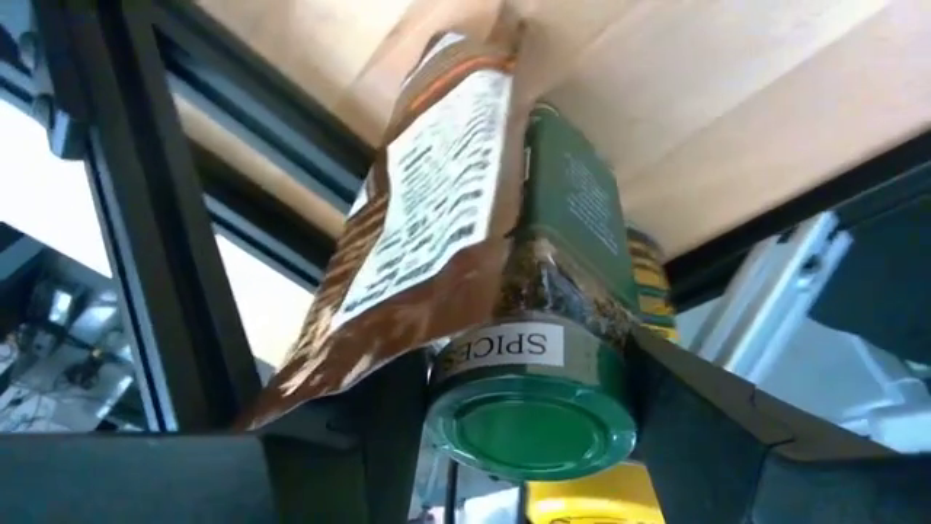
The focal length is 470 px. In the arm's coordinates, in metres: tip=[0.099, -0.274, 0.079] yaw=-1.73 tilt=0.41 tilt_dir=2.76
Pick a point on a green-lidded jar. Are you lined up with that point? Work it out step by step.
Green-lidded jar: at (528, 415)
Going straight down, the gripper lands at: (513, 348)
Error right in the image ≈ 0.003 m
Error up in the image ≈ 0.006 m, after correcting for the viewing angle (in raw pixels, the point is below the landing spot)
Image right, in the arm's axes = (cos(yaw), sin(yaw)) = (cos(-1.73), sin(-1.73)) = (-0.159, -0.987)
Image up, in the arm's axes = (-sin(yaw), cos(yaw)) = (0.987, -0.159)
Move = error right × image right + error up × image up = 0.003 × (-0.159, -0.987) + 0.006 × (0.987, -0.159) = (0.005, -0.004) m
Target = tip + move = (0.099, -0.274) + (0.005, -0.004) = (0.104, -0.278) m
Distance to move = √(0.005² + (-0.004)²) = 0.006 m
Lined up (within 0.02 m)? 0.006 < 0.02, so yes
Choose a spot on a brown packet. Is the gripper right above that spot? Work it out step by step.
Brown packet: at (415, 270)
Going straight down, the gripper lands at: (513, 348)
Error right in the image ≈ -0.018 m
Error up in the image ≈ 0.032 m
Image right, in the arm's axes = (cos(yaw), sin(yaw)) = (cos(-1.73), sin(-1.73)) = (-0.159, -0.987)
Image up, in the arm's axes = (-sin(yaw), cos(yaw)) = (0.987, -0.159)
Move = error right × image right + error up × image up = -0.018 × (-0.159, -0.987) + 0.032 × (0.987, -0.159) = (0.034, 0.013) m
Target = tip + move = (0.099, -0.274) + (0.034, 0.013) = (0.133, -0.261) m
Distance to move = √(0.034² + 0.013²) = 0.036 m
Lined up (within 0.02 m)? 0.036 ≥ 0.02, so no
